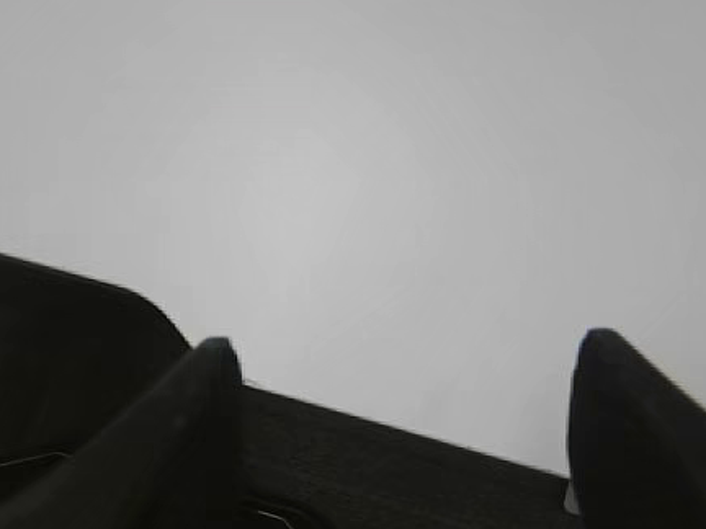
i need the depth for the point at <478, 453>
0.309 m
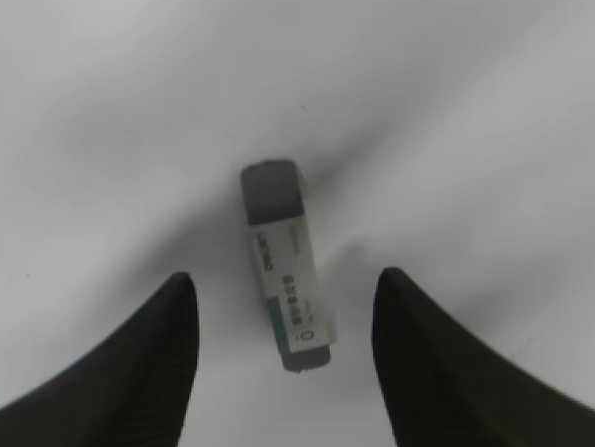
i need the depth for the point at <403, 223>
0.142 m
